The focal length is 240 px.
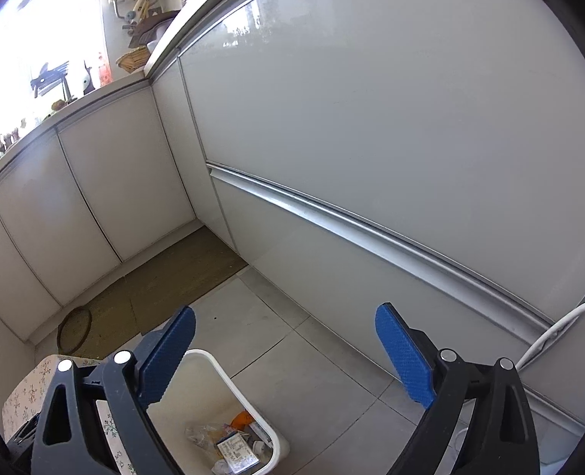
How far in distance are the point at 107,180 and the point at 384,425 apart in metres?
1.159

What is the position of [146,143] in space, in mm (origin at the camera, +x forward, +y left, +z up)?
(729, 559, 370)

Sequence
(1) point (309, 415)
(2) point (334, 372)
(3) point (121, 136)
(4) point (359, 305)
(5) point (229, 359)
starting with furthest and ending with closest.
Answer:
(3) point (121, 136) → (5) point (229, 359) → (2) point (334, 372) → (1) point (309, 415) → (4) point (359, 305)

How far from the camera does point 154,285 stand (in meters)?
0.822

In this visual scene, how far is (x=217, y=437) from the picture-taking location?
13.47 inches

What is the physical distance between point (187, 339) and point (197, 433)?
1.654ft

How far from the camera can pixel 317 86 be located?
0.701 ft

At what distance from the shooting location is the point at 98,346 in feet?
1.946

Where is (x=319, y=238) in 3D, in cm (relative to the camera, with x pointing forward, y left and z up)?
(36.1, -4.1, -0.2)

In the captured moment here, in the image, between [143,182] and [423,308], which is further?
[143,182]

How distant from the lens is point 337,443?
0.366 metres

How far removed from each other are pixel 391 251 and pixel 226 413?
1.600 feet

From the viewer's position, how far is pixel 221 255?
916 mm

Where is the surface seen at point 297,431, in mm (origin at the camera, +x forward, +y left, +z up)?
(403, -15, -440)

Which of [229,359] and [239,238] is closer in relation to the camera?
[229,359]

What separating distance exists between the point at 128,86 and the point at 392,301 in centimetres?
101.6

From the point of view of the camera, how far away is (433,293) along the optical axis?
0.231 metres

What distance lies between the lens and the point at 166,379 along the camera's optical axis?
6.9 cm

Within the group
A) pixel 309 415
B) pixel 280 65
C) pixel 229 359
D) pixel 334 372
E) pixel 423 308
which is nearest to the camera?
pixel 280 65

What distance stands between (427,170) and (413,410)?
53.4 centimetres

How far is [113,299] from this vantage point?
2.557 feet

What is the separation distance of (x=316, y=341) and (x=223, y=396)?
0.942 ft

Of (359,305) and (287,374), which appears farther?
(287,374)
